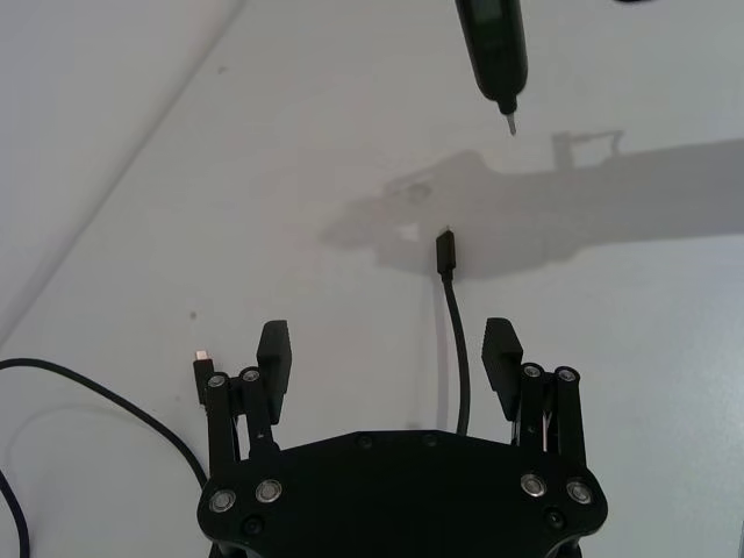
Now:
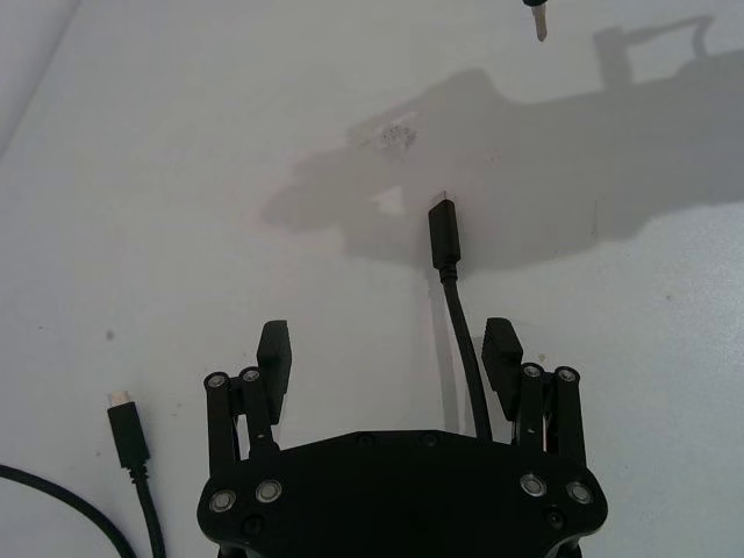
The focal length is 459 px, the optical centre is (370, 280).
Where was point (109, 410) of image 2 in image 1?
[194, 363]
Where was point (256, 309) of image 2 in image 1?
[308, 299]
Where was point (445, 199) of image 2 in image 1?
[448, 230]
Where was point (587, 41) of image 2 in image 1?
[547, 139]
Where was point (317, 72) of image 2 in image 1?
[363, 145]
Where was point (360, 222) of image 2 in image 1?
[388, 244]
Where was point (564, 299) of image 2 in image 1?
[525, 298]
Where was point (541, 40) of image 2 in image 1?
[512, 134]
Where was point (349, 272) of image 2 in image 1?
[378, 276]
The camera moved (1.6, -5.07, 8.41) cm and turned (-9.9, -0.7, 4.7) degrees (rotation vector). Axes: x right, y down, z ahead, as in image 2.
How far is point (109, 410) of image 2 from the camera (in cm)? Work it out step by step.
Match in image 1: (194, 363)
Lens distortion: small
With the camera's turn undone = (194, 363) rotated by (9.9, 0.7, -4.7) degrees = (208, 296)
Shift in y = 296 − 410 = -114 px
Pixels from centre = 296 − 280 = 16 px
Depth = (focal length × move down − pixels from centre × move ahead) ÷ shift = (459 × (-5.07) − 16 × 8.41) ÷ (-114) = (-2327.13 − 134.56) ÷ (-114) = -2461.69 ÷ (-114) = 21.6 cm
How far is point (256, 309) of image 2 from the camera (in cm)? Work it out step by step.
Match in image 1: (308, 299)
Lens distortion: small
With the camera's turn undone = (308, 299) rotated by (9.9, 0.7, -4.7) degrees = (312, 224)
Shift in y = 224 − 309 = -85 px
Pixels from centre = 224 − 280 = -56 px
Depth = (focal length × move down − pixels from centre × move ahead) ÷ shift = (459 × (-5.07) − (-56) × 8.41) ÷ (-85) = (-2327.13 − (-470.96)) ÷ (-85) = -1856.17 ÷ (-85) = 21.8 cm
